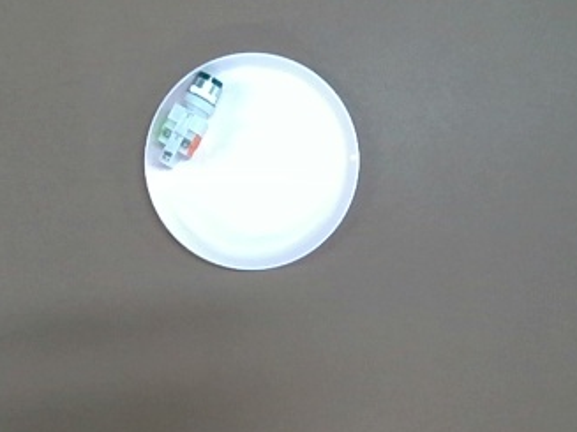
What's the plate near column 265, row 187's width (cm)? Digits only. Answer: 18.4
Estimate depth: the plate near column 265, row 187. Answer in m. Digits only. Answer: 0.603
